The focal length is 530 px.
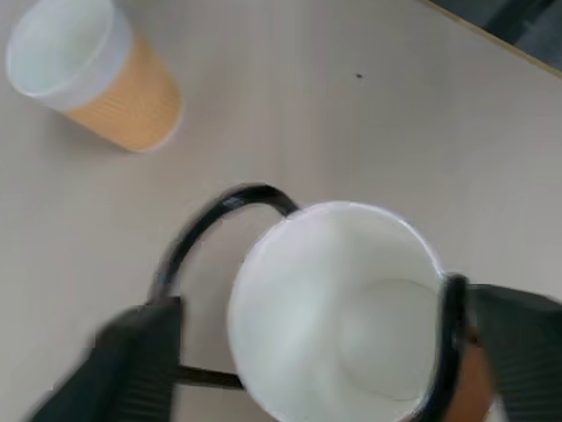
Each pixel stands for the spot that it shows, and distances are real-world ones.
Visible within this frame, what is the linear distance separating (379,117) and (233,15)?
0.13m

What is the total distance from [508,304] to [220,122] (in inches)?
9.91

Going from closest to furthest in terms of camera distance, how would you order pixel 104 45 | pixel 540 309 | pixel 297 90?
pixel 540 309 → pixel 104 45 → pixel 297 90

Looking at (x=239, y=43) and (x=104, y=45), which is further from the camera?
(x=239, y=43)

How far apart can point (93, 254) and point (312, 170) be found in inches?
5.71

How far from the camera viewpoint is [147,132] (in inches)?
12.36

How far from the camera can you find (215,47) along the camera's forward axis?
34.1cm

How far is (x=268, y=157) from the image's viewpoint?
0.30 m

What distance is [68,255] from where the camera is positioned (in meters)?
0.33

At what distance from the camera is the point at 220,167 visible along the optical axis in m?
0.31

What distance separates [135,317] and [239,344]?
3.23 inches

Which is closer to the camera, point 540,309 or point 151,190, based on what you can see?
point 540,309

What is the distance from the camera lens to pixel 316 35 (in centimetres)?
32.0

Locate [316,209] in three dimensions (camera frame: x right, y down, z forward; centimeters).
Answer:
(1.1, 0.0, 17.2)

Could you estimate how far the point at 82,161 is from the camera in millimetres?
346

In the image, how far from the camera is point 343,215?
174 millimetres

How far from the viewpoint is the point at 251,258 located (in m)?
0.17

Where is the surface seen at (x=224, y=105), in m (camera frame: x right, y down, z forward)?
(-0.035, -0.064, 0.324)

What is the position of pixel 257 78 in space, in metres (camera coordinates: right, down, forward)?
(-0.014, -0.080, 0.323)

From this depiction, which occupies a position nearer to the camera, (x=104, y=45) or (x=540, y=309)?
(x=540, y=309)

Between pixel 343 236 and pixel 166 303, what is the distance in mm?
99

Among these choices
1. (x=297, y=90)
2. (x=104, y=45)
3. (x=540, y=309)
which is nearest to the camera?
(x=540, y=309)

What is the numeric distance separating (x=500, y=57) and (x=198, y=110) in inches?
6.83
